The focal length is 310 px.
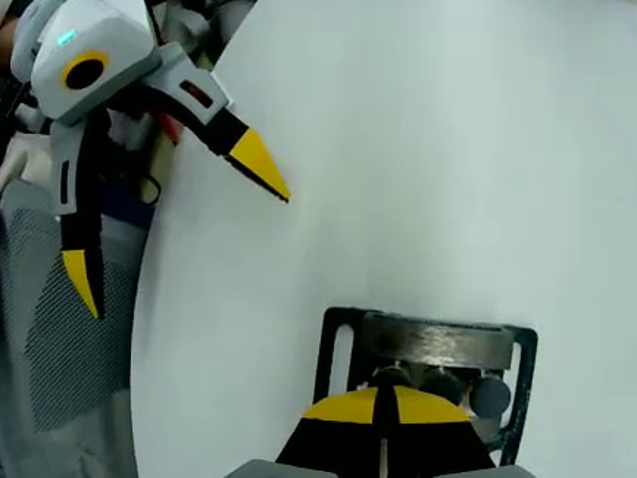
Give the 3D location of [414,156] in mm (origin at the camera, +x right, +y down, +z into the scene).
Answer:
(67, -59, 210)

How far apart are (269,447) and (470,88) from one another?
0.317m

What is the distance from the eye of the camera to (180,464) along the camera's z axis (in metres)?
0.202

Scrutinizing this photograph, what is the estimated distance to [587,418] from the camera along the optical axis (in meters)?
0.127

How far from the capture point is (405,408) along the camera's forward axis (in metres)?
0.088

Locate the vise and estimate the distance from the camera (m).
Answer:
[506,355], 0.124 m

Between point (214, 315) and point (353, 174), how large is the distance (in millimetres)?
147

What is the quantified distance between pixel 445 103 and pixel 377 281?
148mm

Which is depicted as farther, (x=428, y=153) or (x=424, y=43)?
(x=424, y=43)

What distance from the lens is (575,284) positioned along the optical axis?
0.155 meters

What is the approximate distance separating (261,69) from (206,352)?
259mm

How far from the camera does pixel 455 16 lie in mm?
238

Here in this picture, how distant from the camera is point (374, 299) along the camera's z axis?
0.193m

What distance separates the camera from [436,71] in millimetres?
225

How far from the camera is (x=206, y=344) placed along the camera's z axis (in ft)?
0.717

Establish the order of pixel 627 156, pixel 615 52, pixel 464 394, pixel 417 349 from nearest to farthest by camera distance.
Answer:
pixel 464 394 → pixel 417 349 → pixel 627 156 → pixel 615 52

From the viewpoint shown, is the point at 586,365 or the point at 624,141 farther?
the point at 624,141

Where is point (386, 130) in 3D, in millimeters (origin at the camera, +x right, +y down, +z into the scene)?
(49, -82, 221)
